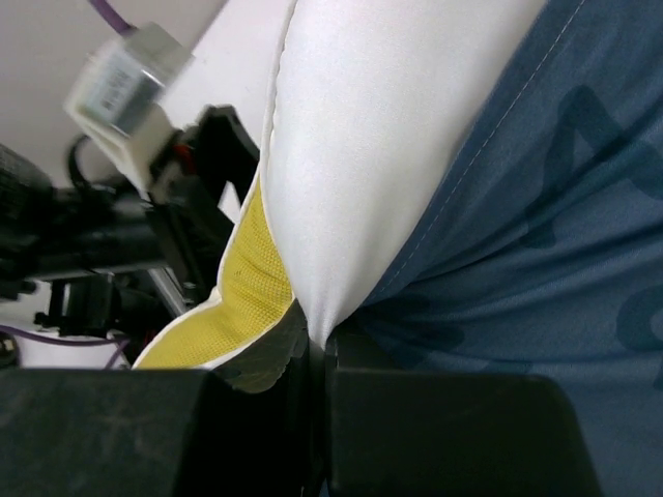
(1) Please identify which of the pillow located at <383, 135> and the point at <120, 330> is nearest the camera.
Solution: the pillow located at <383, 135>
